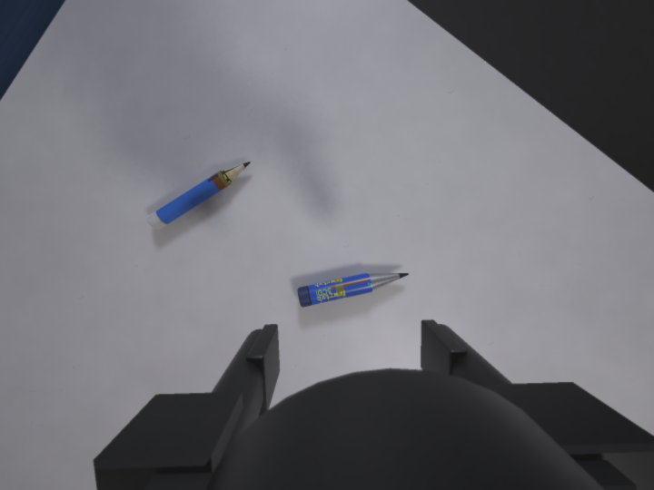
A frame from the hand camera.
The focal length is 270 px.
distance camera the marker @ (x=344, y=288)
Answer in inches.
Relative to the camera, the marker @ (x=344, y=288) sits at a depth of 8 in.

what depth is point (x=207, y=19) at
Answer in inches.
Relative to the camera, point (x=207, y=19) sits at a depth of 8 in.

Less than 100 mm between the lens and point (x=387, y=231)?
no

